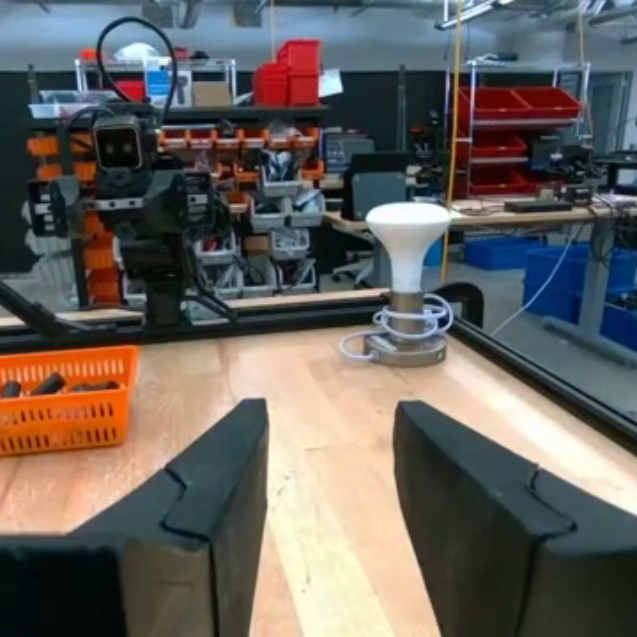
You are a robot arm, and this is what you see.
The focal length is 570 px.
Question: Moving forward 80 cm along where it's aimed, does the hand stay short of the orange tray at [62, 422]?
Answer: no

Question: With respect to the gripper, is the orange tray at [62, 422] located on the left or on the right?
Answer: left

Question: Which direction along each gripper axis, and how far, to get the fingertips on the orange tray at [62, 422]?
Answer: left: 18.5 cm, down: 19.1 cm, forward: 31.8 cm

